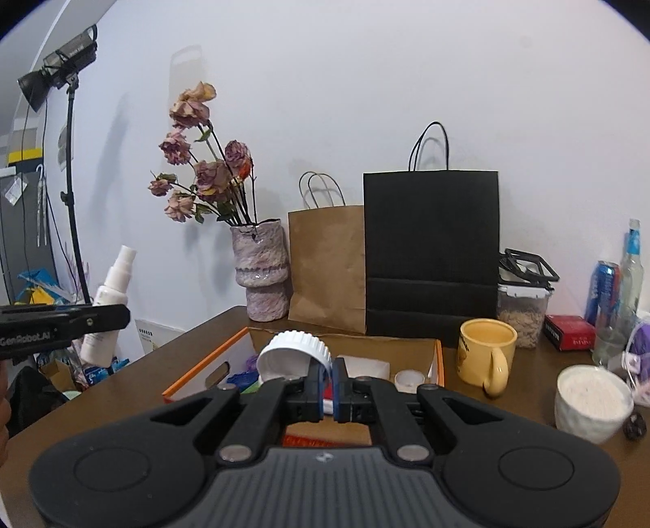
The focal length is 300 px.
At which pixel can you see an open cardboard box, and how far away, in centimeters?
(437,358), 38.7 centimeters

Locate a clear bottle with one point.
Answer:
(632, 276)

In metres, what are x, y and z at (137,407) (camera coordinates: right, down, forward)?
(-0.314, 0.191, 0.405)

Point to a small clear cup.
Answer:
(409, 380)

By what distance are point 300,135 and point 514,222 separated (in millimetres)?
524

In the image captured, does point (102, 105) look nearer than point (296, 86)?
No

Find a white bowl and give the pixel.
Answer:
(591,402)

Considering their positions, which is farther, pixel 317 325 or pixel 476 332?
pixel 317 325

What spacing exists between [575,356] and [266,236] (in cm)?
70.5

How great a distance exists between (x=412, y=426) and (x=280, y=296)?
2.244 feet

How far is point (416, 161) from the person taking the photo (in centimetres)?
56.7

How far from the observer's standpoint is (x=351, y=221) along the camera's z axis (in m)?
0.61

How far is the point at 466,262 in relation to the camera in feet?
1.59

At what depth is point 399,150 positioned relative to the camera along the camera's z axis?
0.58 meters

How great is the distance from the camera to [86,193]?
1.23 meters

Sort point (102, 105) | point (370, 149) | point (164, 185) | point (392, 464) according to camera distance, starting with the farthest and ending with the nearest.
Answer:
point (102, 105) > point (164, 185) > point (370, 149) > point (392, 464)

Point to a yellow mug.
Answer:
(486, 353)

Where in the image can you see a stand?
[57,65]

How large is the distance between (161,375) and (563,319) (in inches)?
32.14

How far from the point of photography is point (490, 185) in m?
0.43

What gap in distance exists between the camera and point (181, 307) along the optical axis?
1.06m

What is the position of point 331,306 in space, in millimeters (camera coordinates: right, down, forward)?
(11, 30, 666)

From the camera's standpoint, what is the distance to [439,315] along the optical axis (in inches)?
20.97
